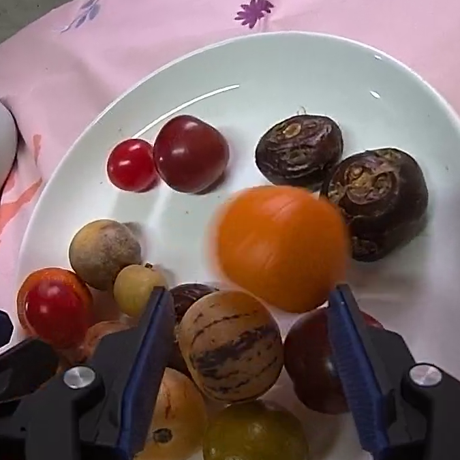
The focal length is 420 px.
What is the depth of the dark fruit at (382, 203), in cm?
17.5
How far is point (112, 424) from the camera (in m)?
0.066
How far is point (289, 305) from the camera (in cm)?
14.1
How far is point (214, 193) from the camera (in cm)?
22.8
